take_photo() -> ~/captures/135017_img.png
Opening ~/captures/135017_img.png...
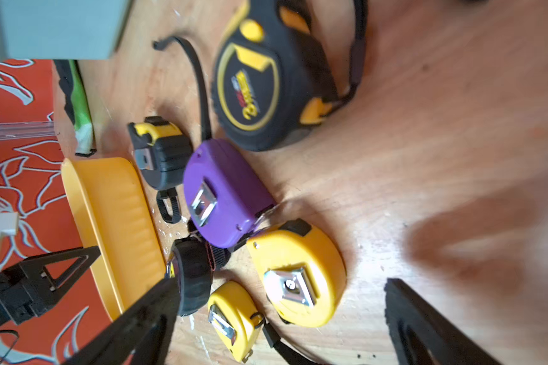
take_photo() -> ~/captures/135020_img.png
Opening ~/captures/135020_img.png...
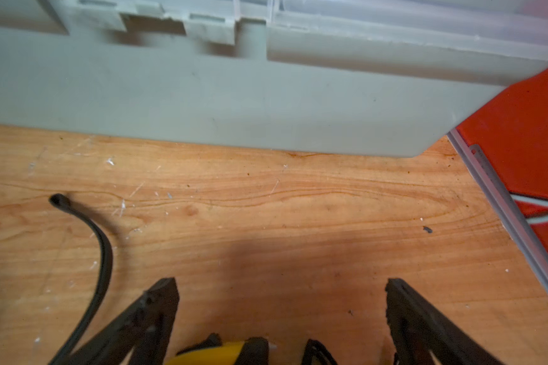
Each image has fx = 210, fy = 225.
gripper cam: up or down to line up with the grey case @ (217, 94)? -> up
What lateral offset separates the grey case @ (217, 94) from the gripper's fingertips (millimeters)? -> left 43
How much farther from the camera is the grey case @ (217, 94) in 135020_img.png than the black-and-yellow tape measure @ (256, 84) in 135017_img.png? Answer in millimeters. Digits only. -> 35
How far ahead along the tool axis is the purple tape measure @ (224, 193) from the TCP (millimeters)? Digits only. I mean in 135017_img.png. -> 58
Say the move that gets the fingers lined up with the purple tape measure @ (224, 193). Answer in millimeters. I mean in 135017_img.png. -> left 42 and up 12
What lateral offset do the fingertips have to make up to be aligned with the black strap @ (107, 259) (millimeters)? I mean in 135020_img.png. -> left 109
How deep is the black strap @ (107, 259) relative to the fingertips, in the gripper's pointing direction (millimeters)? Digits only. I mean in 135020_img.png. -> 30
